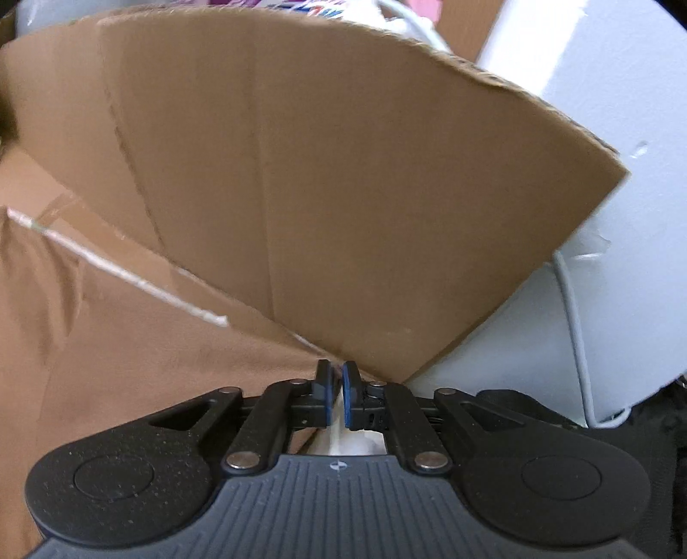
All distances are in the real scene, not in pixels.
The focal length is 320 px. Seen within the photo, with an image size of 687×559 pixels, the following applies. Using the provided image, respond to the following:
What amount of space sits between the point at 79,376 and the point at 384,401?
8.27 inches

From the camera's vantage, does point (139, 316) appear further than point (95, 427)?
Yes

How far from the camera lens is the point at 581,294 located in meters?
0.119

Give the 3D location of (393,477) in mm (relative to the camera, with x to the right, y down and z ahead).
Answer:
(10, 35, 52)

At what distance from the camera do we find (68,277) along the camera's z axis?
204 millimetres

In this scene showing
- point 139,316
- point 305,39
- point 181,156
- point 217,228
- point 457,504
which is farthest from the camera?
point 139,316

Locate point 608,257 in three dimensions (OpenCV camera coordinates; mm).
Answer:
(117, -14, 103)

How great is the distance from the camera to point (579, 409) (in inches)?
5.93

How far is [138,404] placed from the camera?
0.166 meters

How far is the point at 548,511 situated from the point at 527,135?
0.080 meters

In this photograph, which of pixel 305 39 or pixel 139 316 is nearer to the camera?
pixel 305 39

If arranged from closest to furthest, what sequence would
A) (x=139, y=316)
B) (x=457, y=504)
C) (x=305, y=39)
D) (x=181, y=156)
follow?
(x=457, y=504) < (x=305, y=39) < (x=181, y=156) < (x=139, y=316)

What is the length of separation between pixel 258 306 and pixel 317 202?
0.119 meters

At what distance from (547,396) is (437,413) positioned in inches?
5.22

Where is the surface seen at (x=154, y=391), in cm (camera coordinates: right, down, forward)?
(-11.9, 6.4, 17.3)

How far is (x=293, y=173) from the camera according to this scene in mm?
111

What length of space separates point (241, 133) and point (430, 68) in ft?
0.244

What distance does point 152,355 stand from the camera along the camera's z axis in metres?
0.187

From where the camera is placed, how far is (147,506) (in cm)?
3.7

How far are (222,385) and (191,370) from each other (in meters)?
0.024

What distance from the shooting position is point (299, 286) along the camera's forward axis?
0.553ft

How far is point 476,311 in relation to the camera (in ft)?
0.392

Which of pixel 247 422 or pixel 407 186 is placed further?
pixel 407 186
